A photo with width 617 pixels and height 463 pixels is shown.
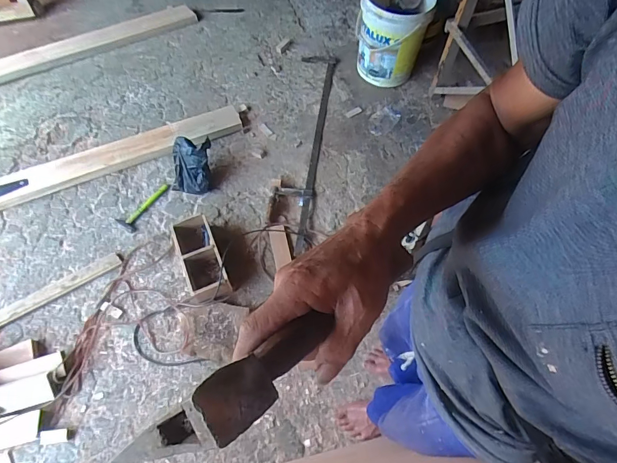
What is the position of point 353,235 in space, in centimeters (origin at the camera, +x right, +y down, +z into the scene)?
(3.6, 0.3, 30.3)

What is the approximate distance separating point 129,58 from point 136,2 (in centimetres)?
51.4

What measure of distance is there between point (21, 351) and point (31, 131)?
3.129ft

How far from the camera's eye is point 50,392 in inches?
47.57

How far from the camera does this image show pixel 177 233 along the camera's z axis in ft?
4.587

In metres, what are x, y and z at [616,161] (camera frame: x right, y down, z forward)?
(0.165, -0.037, 0.203)

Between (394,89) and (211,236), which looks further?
(394,89)

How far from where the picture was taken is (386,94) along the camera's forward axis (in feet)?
6.110

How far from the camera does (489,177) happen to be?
0.393 m

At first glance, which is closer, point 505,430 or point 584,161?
point 584,161

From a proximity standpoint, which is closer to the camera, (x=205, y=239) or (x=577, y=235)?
(x=577, y=235)

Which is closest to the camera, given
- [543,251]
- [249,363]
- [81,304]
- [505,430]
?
[249,363]

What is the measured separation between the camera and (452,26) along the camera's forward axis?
149.3cm

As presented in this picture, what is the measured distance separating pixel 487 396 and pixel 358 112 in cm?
155.5

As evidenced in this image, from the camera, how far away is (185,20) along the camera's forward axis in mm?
2032

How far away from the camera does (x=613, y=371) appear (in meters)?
0.218

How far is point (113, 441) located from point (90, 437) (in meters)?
0.072

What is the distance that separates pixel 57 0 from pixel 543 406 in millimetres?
2698

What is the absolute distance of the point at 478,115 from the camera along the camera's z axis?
1.193ft

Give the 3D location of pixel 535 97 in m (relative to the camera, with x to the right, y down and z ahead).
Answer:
(0.185, -0.109, 0.311)

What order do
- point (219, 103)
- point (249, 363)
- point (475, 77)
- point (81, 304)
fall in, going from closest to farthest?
point (249, 363) < point (81, 304) < point (219, 103) < point (475, 77)

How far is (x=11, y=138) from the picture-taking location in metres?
1.695

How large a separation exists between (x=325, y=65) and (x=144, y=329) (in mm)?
1419
